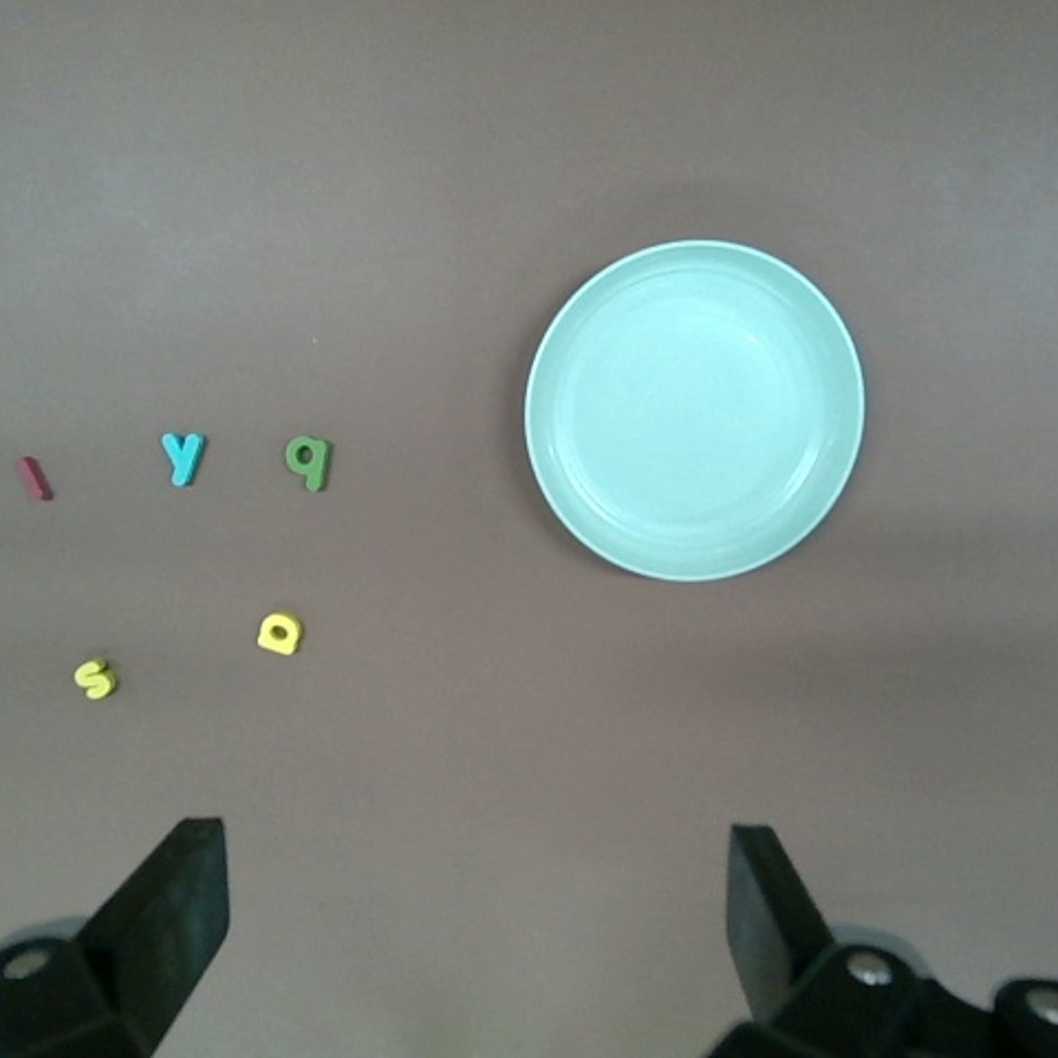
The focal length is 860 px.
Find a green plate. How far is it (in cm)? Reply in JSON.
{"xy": [695, 411], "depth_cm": 51.9}
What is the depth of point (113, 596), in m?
0.557
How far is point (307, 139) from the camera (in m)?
0.495
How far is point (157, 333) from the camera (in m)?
0.520
